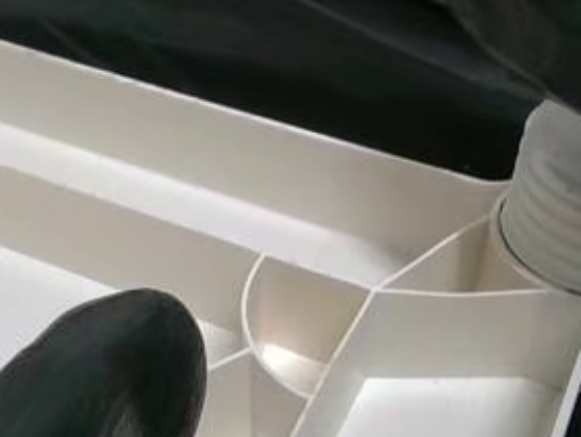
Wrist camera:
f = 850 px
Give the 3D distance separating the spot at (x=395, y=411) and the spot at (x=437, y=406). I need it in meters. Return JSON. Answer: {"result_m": 0.011}
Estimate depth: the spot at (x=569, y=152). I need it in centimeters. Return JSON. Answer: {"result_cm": 19.5}
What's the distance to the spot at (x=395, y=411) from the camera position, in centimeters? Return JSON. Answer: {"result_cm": 21.6}
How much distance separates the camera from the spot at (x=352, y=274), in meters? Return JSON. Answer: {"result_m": 0.263}
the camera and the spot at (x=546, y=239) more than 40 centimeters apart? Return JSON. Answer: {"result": false}
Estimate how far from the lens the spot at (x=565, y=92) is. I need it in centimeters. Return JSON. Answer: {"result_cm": 15.7}
